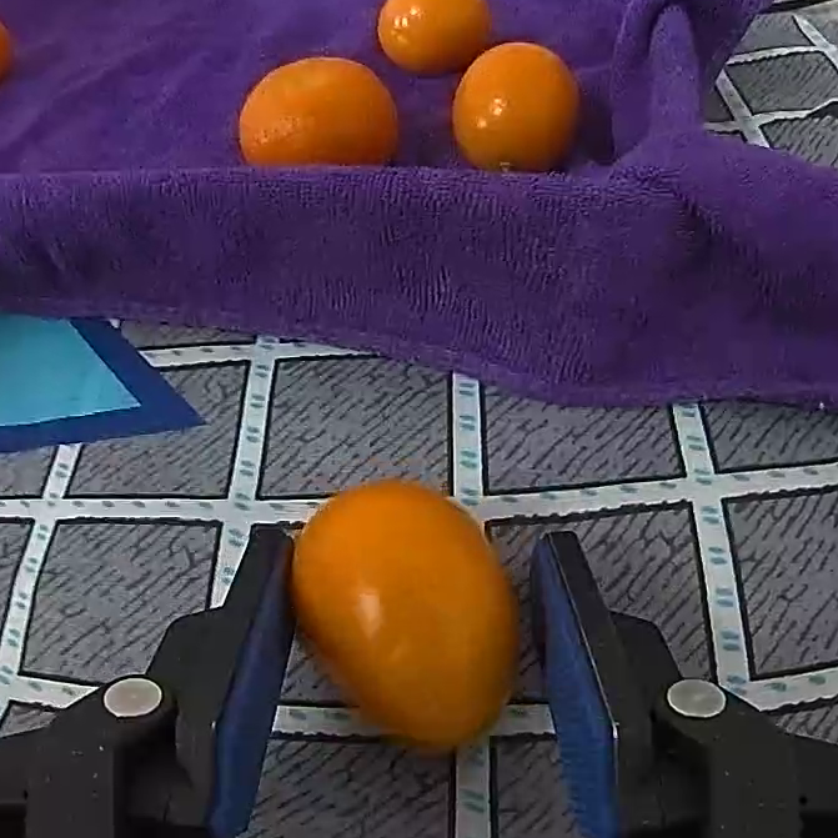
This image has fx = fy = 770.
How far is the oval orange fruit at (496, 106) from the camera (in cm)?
18.5
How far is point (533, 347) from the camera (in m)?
0.14
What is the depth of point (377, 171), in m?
0.14
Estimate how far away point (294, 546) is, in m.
0.11
